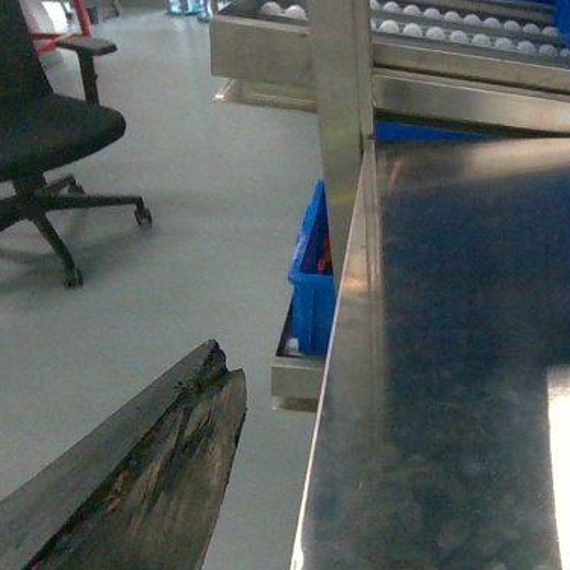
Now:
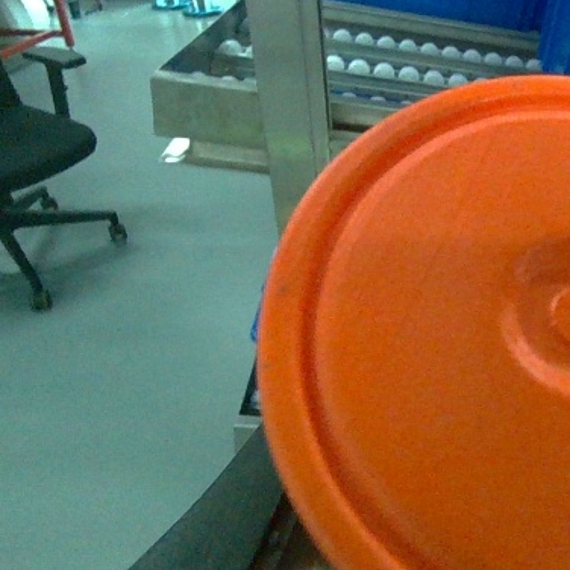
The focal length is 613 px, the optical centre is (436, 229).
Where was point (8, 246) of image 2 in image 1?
[41, 227]
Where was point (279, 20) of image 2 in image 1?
out of view
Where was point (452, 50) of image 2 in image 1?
[473, 18]
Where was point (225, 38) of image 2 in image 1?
[265, 1]
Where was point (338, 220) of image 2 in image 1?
moved
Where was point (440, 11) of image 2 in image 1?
out of view
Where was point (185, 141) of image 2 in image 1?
[235, 86]
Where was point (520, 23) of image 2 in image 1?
out of view
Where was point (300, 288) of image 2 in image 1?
moved
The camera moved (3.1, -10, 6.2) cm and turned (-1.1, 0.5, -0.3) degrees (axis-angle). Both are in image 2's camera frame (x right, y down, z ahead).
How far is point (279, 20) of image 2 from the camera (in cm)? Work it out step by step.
Match in image 1: out of view, so can't triangulate
Depth: about 56.5 cm
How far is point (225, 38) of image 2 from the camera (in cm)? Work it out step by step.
Match in image 1: (265, 1)
Lens distortion: small
Without the rotation = (265, 1) rotated by (1.1, -0.5, 0.3) degrees = (259, -14)
Parallax in y = -14 - 38 = -52 px
Pixels from centre = -14 - 229 = -243 px
Depth = (focal length * move down - pixels from centre * move ahead) / parallax = (613 * (-10) - (-243) * 6.2) / (-52) = (-6130 - (-1506.6)) / (-52) = -4623.4 / (-52) = 88.9 cm
